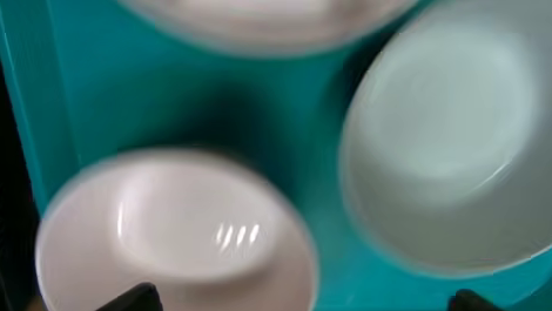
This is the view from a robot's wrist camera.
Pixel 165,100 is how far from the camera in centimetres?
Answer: 19.0
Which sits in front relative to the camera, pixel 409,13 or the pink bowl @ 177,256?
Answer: pixel 409,13
